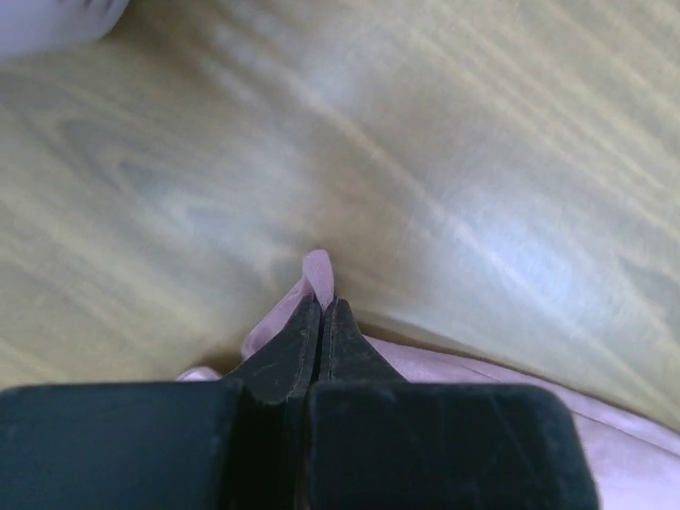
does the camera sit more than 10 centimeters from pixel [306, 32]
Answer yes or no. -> Yes.
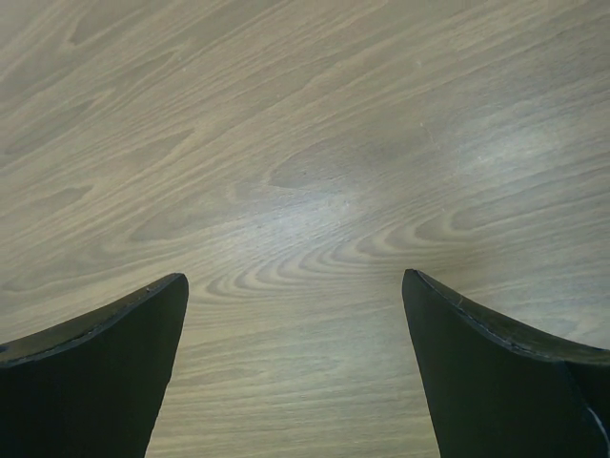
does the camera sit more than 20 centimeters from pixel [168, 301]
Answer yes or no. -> No.
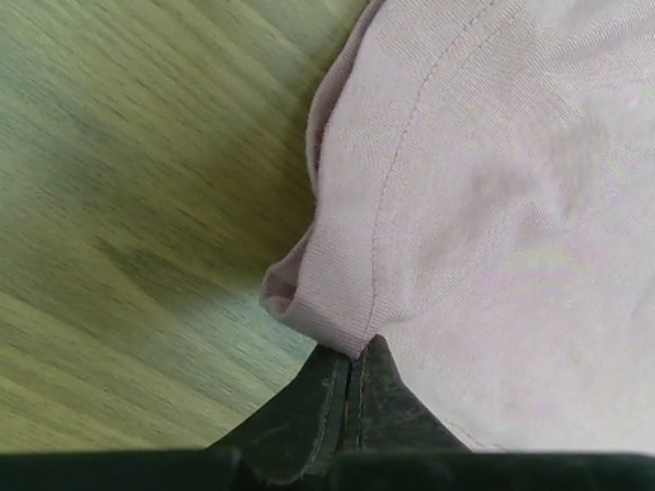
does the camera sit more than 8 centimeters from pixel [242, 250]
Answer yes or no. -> Yes.
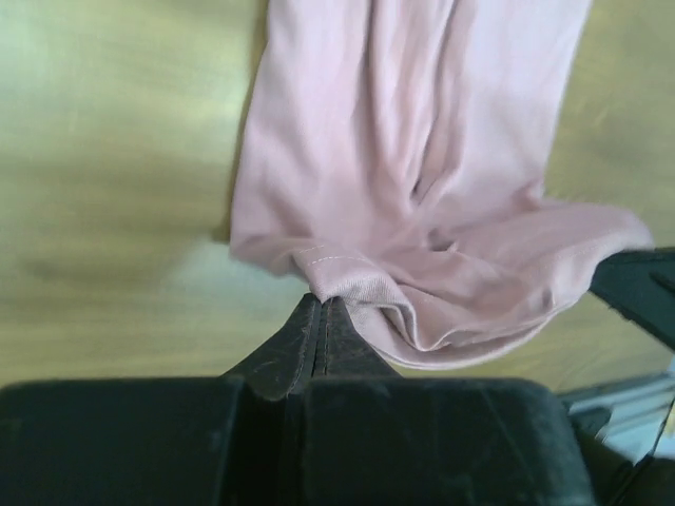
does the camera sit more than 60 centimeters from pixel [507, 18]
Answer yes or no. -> No.
